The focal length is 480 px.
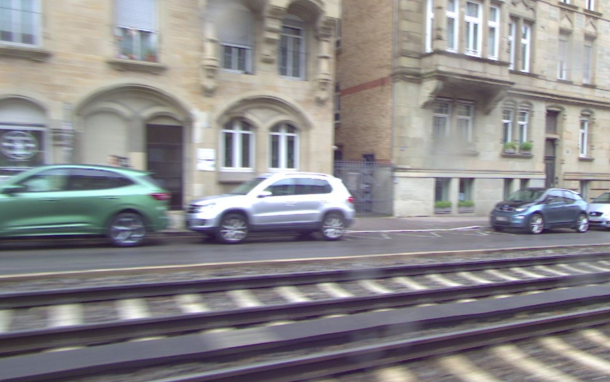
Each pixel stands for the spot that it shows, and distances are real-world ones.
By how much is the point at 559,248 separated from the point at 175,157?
11502 millimetres

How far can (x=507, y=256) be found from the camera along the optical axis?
8737mm

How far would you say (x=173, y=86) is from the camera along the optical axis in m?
15.3

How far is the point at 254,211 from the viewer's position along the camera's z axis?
1154 cm

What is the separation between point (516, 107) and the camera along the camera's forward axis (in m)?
21.6

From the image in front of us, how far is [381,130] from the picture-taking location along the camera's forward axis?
19824 millimetres

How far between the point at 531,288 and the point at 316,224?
6.34 m

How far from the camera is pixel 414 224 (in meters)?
16.5

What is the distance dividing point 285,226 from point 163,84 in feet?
20.5

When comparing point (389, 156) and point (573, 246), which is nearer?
point (573, 246)

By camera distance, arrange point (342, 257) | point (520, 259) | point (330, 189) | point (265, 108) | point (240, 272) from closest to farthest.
point (240, 272)
point (342, 257)
point (520, 259)
point (330, 189)
point (265, 108)

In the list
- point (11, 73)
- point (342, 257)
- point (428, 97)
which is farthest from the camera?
point (428, 97)

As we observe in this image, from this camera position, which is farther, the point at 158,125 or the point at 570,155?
the point at 570,155

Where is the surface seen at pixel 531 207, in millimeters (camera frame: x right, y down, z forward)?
(7615, 517, 15587)

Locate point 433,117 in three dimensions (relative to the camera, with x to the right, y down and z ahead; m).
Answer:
(6.36, -3.48, 23.35)

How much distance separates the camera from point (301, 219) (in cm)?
1214

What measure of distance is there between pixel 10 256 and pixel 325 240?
642 cm

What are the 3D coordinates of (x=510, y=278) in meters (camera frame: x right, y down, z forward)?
(3.43, 1.39, 7.75)

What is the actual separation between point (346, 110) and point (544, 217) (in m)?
10.3

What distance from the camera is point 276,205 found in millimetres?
11821

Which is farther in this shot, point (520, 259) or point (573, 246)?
point (573, 246)

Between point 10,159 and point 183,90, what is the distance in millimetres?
4924

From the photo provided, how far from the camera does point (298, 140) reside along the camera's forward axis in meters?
17.4
